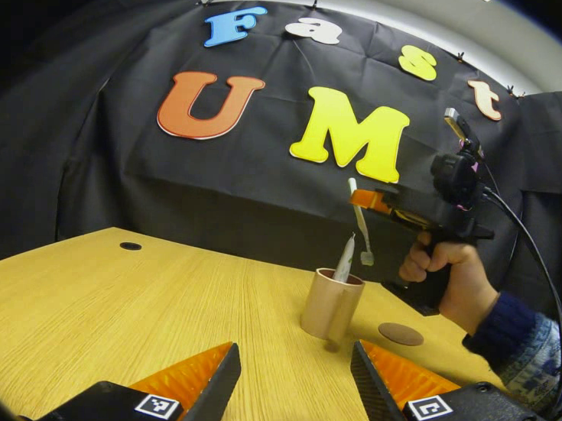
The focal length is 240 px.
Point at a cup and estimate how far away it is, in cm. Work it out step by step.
Location: (331, 302)
Opposite edges: (307, 298), (353, 314)
Apparent size = √((353 - 307)² + (314 - 298)²) = 49 px
Real size ≈ 6.7 cm
Distance from the camera = focal length · real size / apparent size = 240 · 6.7 / 49 = 32.8 cm
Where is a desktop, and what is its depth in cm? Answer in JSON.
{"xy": [106, 310], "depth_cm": 22.1}
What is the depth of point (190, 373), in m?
0.098
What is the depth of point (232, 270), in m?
0.540
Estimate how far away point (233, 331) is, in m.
0.288
